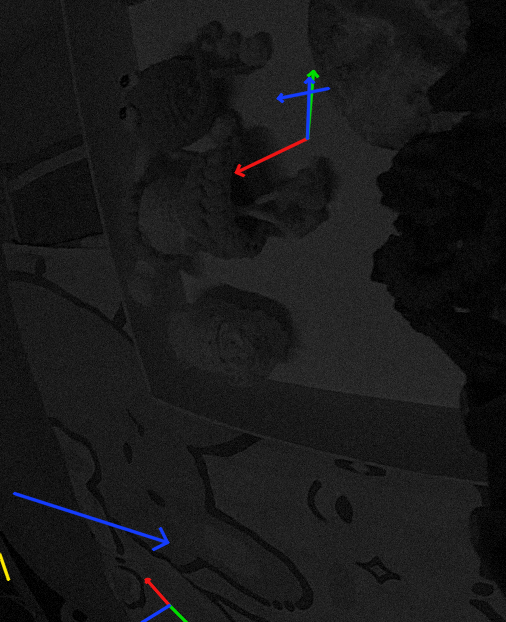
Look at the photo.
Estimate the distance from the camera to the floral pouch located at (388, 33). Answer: Approximately 0.206 m
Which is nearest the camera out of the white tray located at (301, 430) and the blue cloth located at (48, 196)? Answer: The white tray
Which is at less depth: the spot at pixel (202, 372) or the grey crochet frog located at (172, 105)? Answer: The grey crochet frog located at (172, 105)
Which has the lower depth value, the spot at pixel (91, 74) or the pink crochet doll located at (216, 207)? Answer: The pink crochet doll located at (216, 207)
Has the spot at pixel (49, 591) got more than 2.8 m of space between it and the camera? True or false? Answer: False
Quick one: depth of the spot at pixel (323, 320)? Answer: Approximately 0.327 m
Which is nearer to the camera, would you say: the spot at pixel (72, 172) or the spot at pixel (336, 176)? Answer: The spot at pixel (336, 176)
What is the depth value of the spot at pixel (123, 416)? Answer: Approximately 0.534 m
